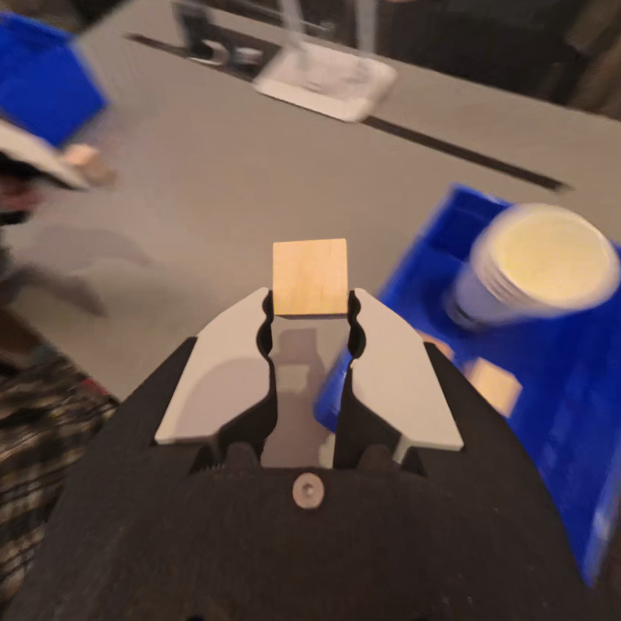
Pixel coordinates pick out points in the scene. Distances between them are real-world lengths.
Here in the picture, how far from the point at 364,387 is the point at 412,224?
14.77 inches

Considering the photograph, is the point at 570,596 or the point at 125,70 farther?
the point at 125,70

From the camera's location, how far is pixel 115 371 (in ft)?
1.156

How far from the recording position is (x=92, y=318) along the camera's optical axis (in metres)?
0.381

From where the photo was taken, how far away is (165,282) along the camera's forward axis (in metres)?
0.390

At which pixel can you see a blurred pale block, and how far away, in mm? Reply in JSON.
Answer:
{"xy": [87, 164], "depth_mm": 441}

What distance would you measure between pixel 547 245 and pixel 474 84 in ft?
1.467

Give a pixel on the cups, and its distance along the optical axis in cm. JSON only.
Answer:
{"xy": [551, 258], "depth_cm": 21.5}

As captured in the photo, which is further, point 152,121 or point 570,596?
point 152,121

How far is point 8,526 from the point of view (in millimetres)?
280

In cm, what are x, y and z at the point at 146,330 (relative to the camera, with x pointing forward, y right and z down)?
(36.7, -23.1, 2.9)

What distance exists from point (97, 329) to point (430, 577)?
46.6 centimetres

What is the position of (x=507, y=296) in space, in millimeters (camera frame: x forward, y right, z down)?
(220, 167, -12)

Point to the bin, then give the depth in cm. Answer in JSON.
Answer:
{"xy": [554, 420], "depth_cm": 25.4}

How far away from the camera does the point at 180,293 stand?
383 millimetres

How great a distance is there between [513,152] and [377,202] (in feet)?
0.776

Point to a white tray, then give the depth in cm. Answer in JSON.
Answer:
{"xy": [329, 80], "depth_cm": 49.3}

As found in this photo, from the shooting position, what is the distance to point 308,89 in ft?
1.640

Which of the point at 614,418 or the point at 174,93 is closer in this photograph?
the point at 614,418

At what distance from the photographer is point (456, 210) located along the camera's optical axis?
30.4cm

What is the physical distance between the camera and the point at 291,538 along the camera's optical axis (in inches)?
1.70
